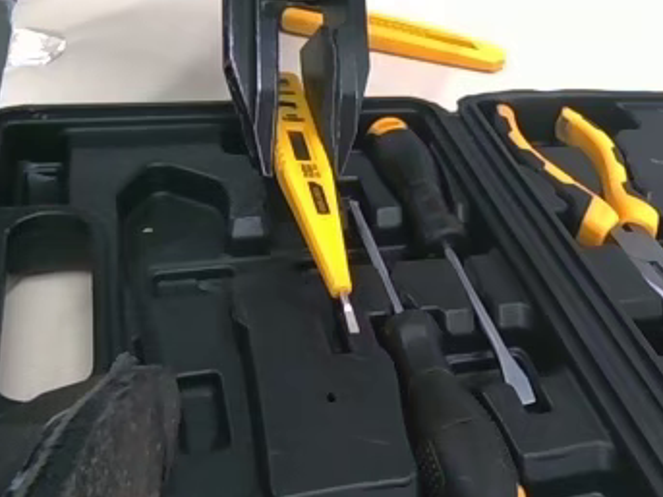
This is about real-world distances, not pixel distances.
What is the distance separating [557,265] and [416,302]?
0.054 meters

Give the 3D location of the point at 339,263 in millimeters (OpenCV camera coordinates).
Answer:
(3, 5, 245)

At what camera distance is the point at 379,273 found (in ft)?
0.869

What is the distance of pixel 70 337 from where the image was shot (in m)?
0.249

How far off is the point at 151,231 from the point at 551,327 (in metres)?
0.151

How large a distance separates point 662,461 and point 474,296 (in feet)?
0.278

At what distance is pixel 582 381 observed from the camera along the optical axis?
0.225m

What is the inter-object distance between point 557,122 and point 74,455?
1.095 feet

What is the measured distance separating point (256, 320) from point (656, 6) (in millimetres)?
474

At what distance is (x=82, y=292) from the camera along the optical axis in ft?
0.874

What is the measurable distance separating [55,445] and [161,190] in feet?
0.808

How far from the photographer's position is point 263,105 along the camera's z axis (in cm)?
26.5

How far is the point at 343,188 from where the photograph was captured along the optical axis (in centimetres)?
30.8

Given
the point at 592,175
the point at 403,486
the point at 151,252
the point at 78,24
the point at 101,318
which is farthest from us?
the point at 78,24

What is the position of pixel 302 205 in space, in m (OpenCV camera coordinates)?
(-0.009, -0.014, 0.255)

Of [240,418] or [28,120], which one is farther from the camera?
[28,120]

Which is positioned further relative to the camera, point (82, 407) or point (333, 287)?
point (333, 287)

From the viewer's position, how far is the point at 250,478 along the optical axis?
206 millimetres

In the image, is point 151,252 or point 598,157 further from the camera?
point 598,157

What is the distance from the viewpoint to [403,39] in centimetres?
45.3

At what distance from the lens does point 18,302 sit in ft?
0.860

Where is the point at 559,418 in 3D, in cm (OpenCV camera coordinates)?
(6.7, 5.0, 21.7)

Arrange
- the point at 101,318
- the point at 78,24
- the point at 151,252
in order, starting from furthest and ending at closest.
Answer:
the point at 78,24, the point at 151,252, the point at 101,318
